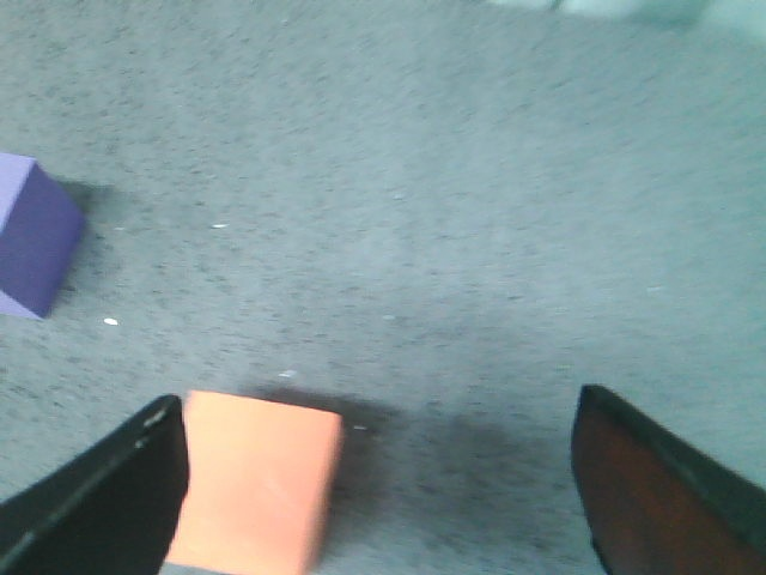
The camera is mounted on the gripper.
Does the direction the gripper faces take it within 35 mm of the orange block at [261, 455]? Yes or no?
No.

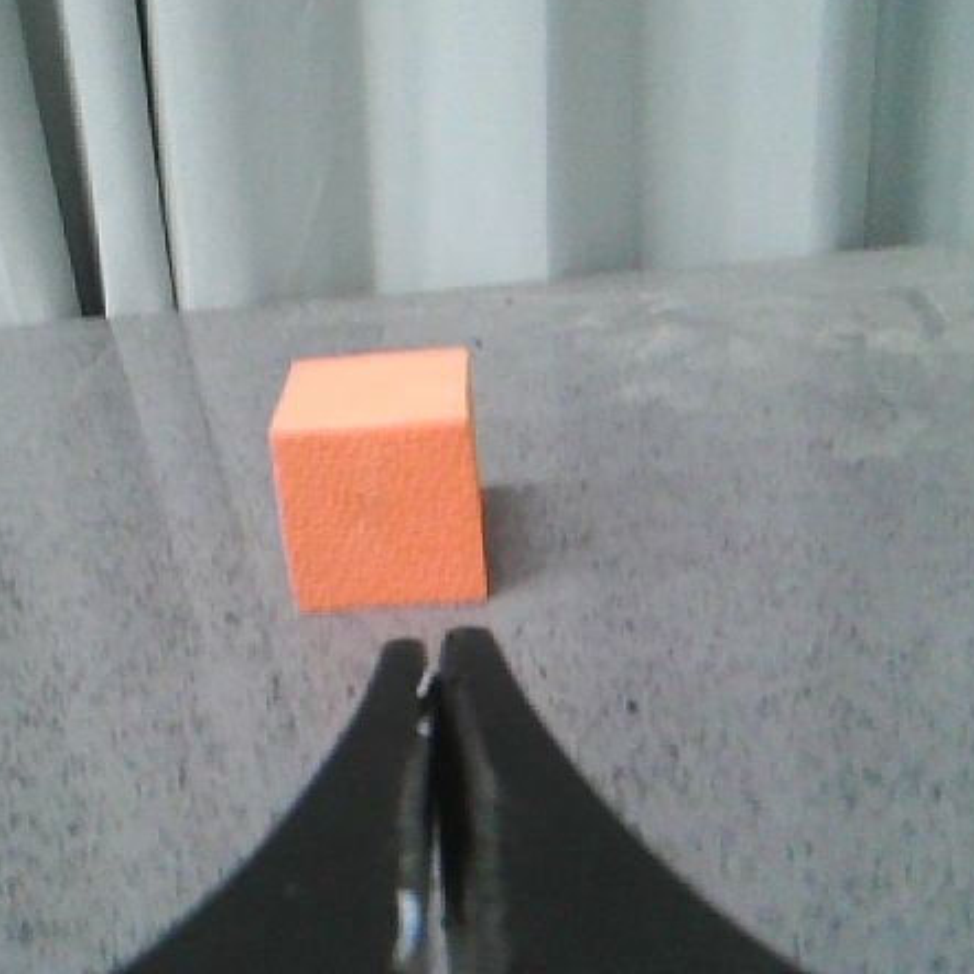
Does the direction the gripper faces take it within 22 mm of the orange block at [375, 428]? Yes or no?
No.

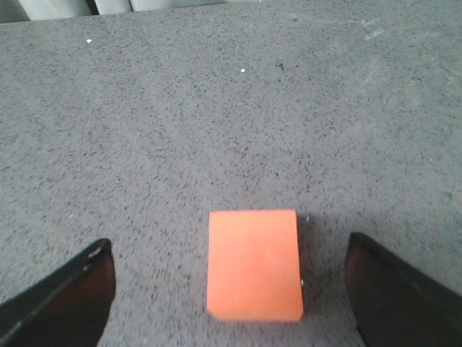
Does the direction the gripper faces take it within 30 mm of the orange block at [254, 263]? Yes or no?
No.

